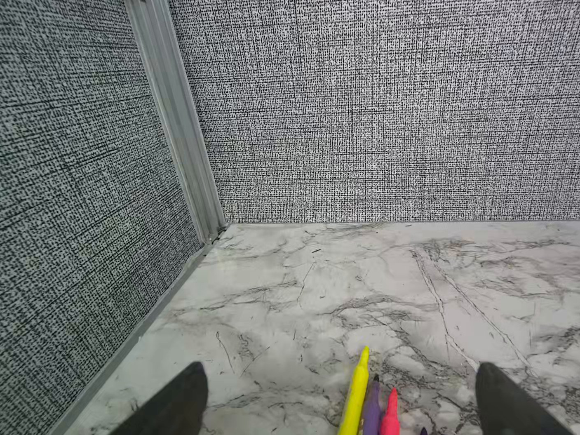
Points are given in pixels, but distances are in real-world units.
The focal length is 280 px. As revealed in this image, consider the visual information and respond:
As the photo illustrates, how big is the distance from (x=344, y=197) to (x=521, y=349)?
1.161 feet

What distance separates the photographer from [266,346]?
1.005 ft

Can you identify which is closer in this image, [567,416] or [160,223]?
[567,416]

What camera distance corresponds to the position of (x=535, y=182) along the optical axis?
43.2cm

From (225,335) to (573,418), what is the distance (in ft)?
1.090

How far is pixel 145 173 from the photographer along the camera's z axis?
470mm

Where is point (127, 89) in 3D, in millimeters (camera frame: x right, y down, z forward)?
(-225, -171, 442)

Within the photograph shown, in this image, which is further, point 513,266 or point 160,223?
point 160,223

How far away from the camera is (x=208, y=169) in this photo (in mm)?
545

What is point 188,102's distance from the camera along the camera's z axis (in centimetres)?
49.2

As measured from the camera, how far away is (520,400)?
0.065m

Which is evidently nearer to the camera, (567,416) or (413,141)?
(567,416)

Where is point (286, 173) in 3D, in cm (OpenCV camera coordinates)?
(-0.2, -7.9, 54.6)

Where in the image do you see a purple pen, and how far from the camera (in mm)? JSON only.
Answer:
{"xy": [370, 421], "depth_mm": 213}

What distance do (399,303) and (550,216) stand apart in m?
0.383

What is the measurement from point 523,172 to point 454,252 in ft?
0.718

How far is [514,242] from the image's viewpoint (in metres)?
0.376

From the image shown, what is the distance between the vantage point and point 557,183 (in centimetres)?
42.2
